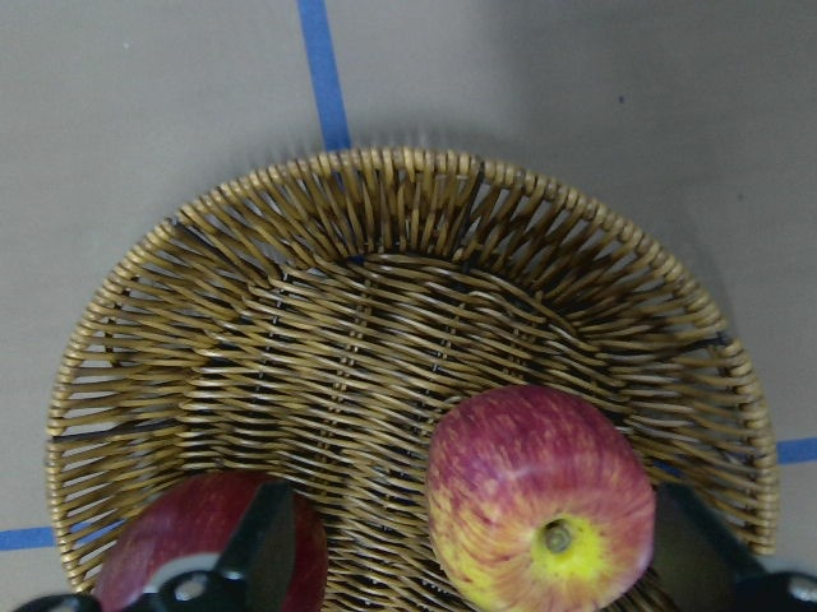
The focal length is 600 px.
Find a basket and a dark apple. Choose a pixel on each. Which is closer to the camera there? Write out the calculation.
Basket: at (294, 328), depth ≈ 25.0 cm
Dark apple: at (192, 519), depth ≈ 21.6 cm
Comparison: 21.6 < 25.0
Closer to the camera: dark apple
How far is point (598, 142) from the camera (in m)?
0.23
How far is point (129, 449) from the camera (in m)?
0.25
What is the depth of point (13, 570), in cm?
29.9
